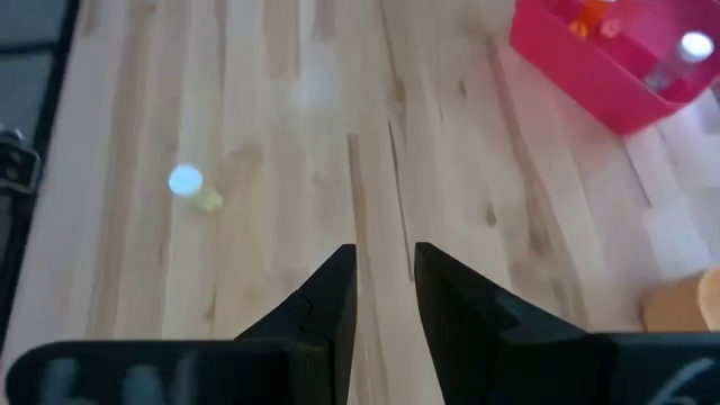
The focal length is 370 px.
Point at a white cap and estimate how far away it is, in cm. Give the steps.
Location: (186, 176)
Opposite edges: (169, 181), (203, 181)
Size in pixels = 203 - 169 = 34 px
Real size ~ 2.7 cm
Depth = focal length * real size / size in pixels = 370 * 2.7 / 34 = 29.4 cm
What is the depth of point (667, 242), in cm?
32.7
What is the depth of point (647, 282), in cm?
31.5
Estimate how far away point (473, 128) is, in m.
0.374
